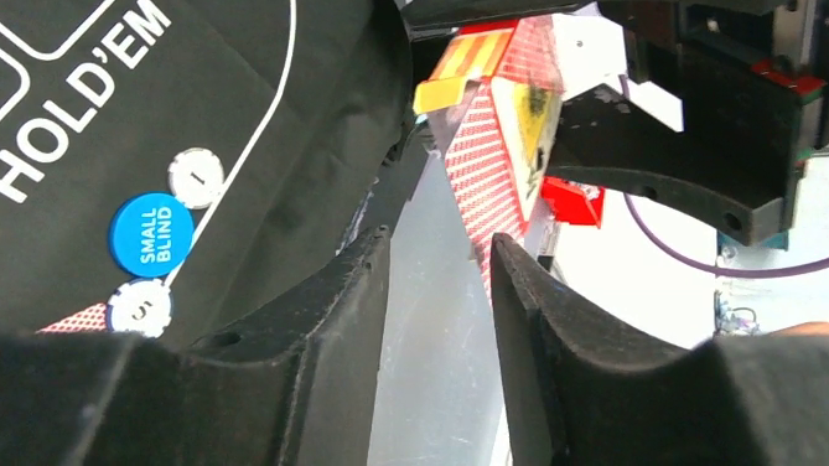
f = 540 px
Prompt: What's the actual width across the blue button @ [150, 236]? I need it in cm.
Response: 5

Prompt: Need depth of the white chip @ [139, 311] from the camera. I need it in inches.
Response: 12

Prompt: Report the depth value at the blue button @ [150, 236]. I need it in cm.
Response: 32

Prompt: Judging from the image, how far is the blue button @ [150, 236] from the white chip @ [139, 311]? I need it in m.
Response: 0.04

